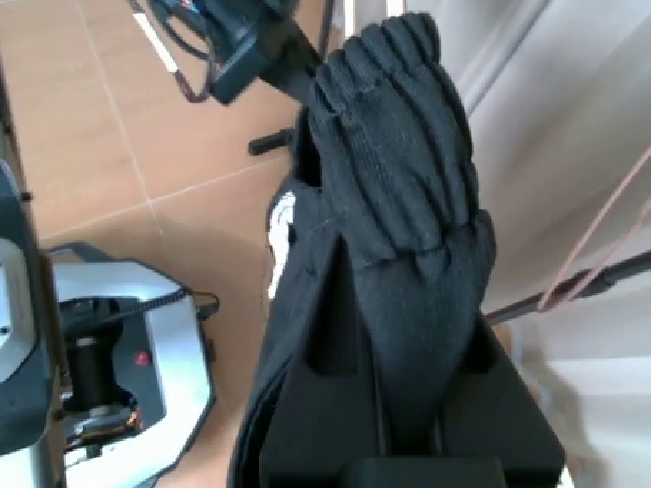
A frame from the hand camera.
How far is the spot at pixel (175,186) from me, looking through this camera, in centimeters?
143.8

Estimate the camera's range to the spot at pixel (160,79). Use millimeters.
1546

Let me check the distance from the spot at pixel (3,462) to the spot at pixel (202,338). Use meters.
0.664

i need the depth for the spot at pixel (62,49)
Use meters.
1.517

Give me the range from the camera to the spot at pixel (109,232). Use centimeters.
135.8

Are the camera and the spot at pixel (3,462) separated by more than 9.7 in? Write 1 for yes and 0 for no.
1

